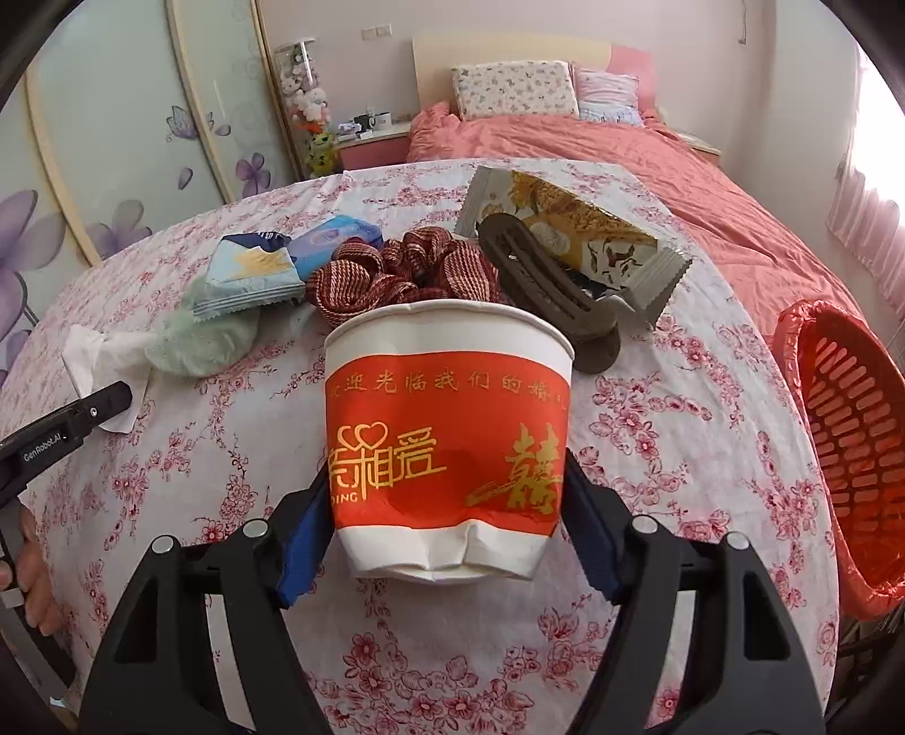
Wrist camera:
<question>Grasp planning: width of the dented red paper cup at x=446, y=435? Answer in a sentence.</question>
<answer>The dented red paper cup at x=446, y=435 is roughly 7.0 cm across.</answer>
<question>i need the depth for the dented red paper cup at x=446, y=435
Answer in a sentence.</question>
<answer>The z-distance from the camera to the dented red paper cup at x=446, y=435 is 9.3 cm.</answer>
